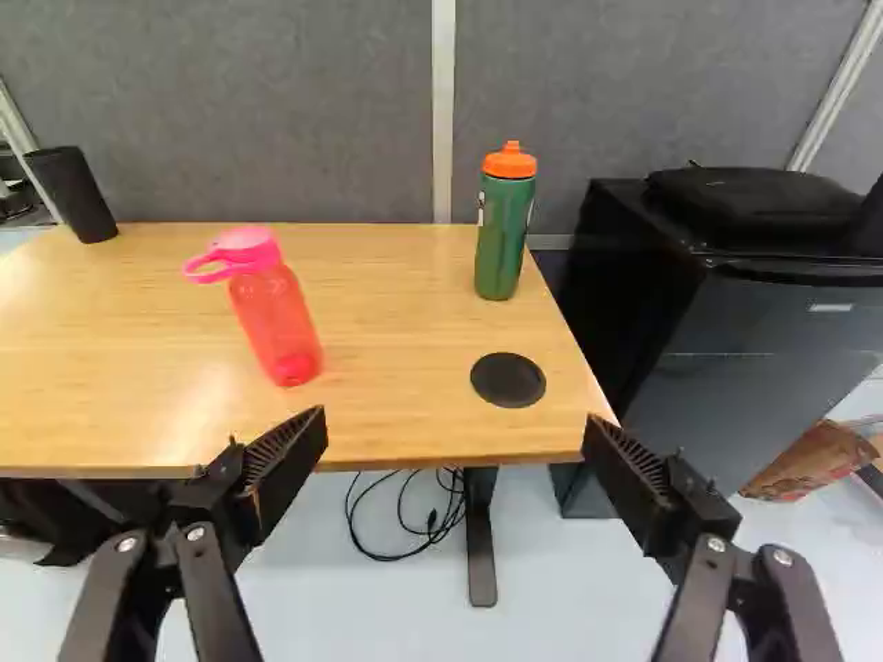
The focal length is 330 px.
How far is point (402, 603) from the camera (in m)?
0.771
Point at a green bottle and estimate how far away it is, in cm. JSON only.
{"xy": [502, 236], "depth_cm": 47.2}
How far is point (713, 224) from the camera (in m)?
0.522
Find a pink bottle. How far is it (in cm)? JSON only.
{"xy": [276, 320], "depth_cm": 33.4}
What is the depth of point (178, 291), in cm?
52.8
